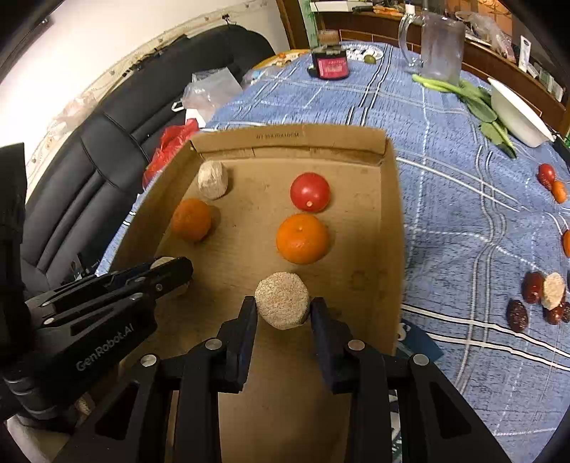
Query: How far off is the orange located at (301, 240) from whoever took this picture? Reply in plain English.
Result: Roughly 13.4 centimeters.
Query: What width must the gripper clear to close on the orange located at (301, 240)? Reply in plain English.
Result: Approximately 3.4 centimeters.
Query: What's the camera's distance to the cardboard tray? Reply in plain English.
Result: Close to 10.8 centimeters.
